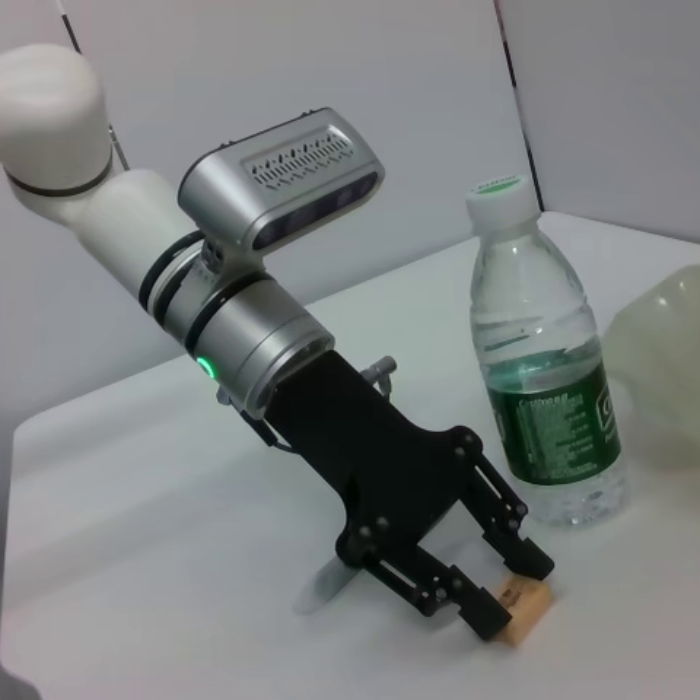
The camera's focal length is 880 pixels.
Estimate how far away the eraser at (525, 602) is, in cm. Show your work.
Real span ≈ 3.2 cm
Opposite edges: (519, 645), (529, 578)
Span in the image = √((529 − 519)² + (645 − 578)²) = 68 px
Depth = focal length × real span ÷ span in the image = 880 × 3.2 ÷ 68 = 41.4 cm
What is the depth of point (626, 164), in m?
0.81
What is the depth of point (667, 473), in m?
0.48
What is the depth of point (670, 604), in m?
0.39
